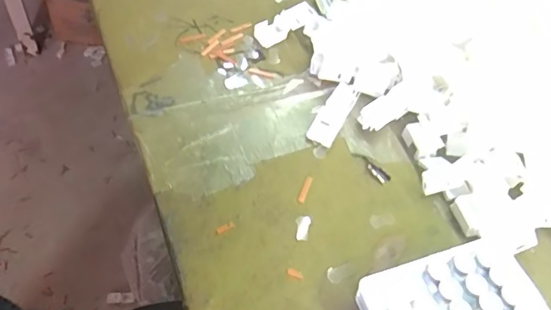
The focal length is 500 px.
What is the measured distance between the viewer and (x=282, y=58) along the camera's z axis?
0.42m

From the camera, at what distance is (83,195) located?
116.8 centimetres

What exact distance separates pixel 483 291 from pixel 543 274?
0.07m

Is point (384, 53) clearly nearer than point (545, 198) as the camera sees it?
No

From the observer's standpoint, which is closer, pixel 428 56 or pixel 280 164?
pixel 280 164

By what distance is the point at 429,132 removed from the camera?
14.63 inches

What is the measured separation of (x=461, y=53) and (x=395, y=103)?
74mm

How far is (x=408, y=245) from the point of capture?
327mm

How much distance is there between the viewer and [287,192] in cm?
34.3

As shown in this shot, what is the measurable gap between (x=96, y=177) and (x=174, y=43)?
0.87 metres

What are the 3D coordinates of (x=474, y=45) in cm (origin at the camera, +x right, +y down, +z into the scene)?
(16.1, -8.9, 40.7)

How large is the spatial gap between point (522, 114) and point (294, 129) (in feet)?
0.56

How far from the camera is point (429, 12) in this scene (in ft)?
1.41

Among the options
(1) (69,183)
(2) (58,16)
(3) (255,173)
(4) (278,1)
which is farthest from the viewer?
(2) (58,16)

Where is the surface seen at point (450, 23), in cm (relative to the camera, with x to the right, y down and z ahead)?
(14.6, -10.9, 41.9)

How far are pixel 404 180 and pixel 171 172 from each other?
164 millimetres

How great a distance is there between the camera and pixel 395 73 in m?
0.40

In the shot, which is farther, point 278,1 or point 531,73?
point 278,1

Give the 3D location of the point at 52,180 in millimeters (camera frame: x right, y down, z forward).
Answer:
(-524, 59, 1170)

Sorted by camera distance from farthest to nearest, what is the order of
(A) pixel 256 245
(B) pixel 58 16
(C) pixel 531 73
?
(B) pixel 58 16
(C) pixel 531 73
(A) pixel 256 245

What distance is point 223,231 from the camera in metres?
0.32

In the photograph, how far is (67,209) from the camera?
3.771 ft

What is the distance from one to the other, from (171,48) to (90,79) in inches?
41.13
